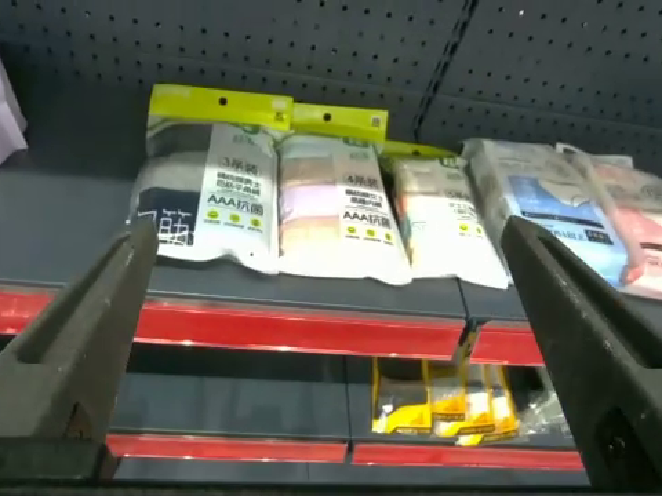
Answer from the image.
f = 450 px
Who's closer to the camera, pixel (277, 228) or pixel (95, 117)?
[1] pixel (277, 228) [2] pixel (95, 117)
1
How far away from the viewer does pixel (344, 261) sit?
[1] 0.409 m [2] 0.237 m
1
Depth reading at pixel (459, 274)?
[1] 0.444 m [2] 0.279 m [3] 0.110 m [4] 0.176 m
1
